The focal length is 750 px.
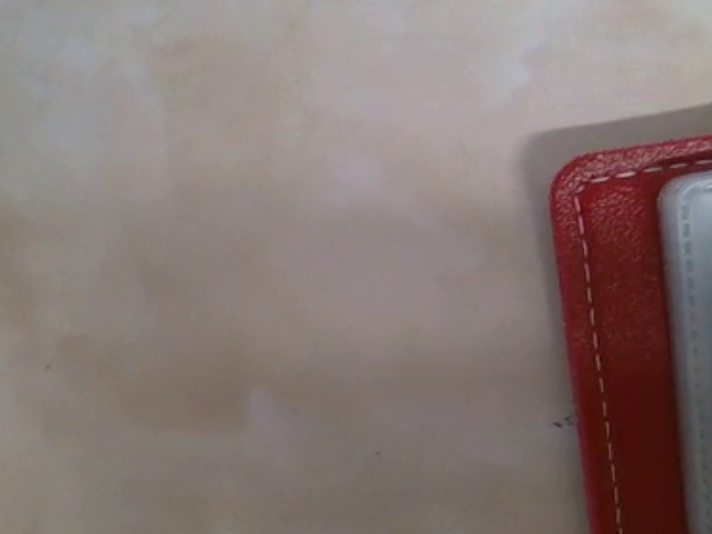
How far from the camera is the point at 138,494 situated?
107 millimetres

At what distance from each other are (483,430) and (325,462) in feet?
0.073

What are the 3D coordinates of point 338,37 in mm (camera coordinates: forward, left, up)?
(99, 2, 30)

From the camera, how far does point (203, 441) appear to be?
0.344ft

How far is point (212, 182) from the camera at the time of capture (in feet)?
0.334

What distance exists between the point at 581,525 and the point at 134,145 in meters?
0.080

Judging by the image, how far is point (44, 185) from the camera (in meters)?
0.104

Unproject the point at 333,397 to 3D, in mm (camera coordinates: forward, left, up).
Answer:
(103, 3, -18)

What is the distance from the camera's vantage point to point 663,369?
9.3 centimetres

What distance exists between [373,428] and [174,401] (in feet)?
0.092

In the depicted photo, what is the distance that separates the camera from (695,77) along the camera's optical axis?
95 millimetres

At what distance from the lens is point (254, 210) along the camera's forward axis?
0.102m

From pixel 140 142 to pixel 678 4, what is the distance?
0.234 feet

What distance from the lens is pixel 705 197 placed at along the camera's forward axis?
87 mm

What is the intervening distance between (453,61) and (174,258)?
45mm

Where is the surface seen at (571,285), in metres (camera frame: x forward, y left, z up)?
(0.096, -0.027, -0.002)

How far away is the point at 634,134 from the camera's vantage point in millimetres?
97
